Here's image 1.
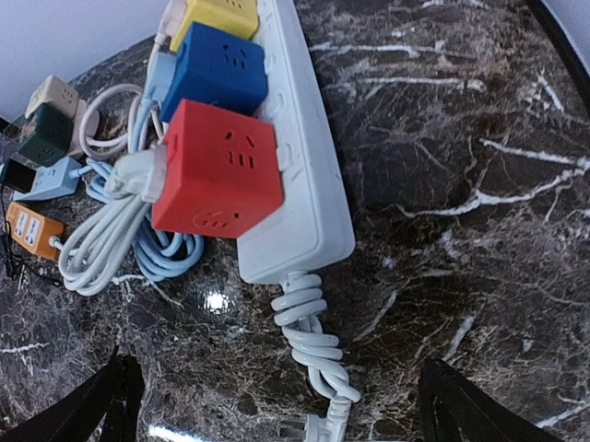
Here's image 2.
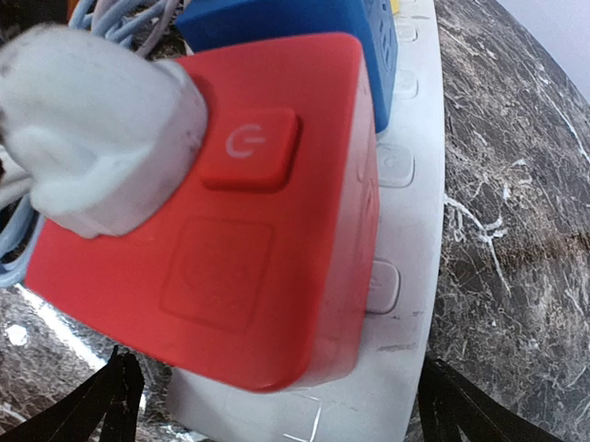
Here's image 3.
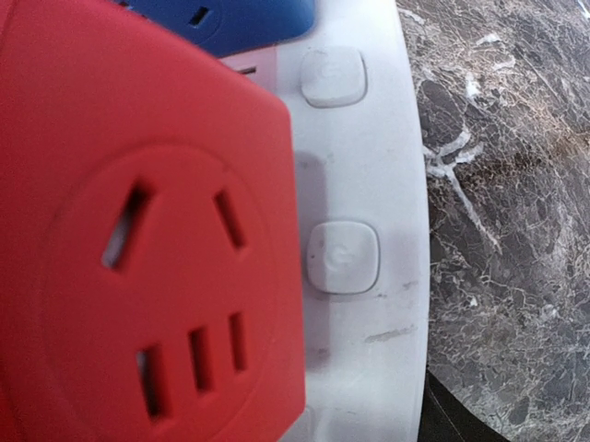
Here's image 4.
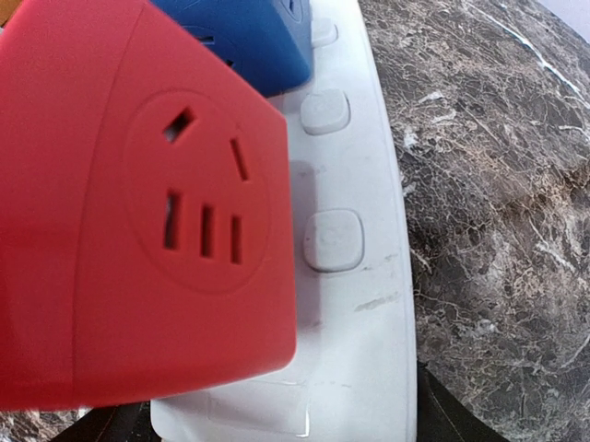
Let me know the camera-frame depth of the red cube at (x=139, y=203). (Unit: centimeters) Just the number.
3.8
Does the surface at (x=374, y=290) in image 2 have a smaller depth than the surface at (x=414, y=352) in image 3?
No
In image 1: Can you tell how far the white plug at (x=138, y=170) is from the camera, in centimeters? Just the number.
16.1
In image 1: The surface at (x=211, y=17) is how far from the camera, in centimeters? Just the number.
21.5
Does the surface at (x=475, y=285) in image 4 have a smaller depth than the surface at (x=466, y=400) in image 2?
No
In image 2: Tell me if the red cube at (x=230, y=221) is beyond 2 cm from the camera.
Yes
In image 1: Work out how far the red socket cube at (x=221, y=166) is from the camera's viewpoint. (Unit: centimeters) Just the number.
15.6
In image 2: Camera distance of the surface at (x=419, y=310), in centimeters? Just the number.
7.9
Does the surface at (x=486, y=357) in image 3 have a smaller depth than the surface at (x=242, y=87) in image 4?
No
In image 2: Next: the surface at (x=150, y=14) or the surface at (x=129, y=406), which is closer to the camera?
surface at (x=129, y=406)
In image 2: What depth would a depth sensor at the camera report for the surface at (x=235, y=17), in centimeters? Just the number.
7.4
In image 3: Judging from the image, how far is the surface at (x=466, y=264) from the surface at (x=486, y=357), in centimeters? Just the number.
4.7
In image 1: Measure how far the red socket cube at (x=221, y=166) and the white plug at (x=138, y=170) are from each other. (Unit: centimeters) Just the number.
4.9
